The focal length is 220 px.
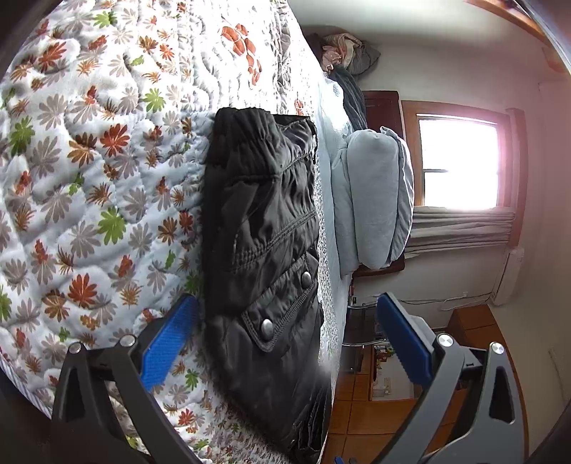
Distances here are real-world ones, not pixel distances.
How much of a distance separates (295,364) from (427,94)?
222.2 centimetres

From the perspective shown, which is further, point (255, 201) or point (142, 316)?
point (255, 201)

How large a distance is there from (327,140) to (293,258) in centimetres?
83.2

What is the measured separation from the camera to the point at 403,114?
1532mm

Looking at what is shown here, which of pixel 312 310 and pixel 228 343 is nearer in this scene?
pixel 228 343

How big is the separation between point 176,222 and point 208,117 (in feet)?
0.232

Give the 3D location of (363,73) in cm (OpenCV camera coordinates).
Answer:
(66.9, -140.7, 144.7)

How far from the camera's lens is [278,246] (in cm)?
14.3

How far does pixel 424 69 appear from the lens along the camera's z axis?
126.2 centimetres

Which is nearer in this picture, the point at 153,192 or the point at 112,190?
the point at 112,190

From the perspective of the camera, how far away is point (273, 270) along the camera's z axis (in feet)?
0.487

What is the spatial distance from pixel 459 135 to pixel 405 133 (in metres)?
0.680

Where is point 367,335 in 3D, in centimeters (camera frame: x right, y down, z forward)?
(63.2, 78.5, 152.0)

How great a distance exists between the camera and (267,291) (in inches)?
5.91

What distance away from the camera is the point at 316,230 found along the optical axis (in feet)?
0.750

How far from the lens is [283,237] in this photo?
0.480 feet

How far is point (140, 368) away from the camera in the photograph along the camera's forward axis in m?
0.054

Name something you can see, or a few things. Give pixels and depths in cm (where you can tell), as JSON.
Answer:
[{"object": "quilt", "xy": [93, 171]}, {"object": "pants", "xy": [264, 243], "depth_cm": 12.4}]
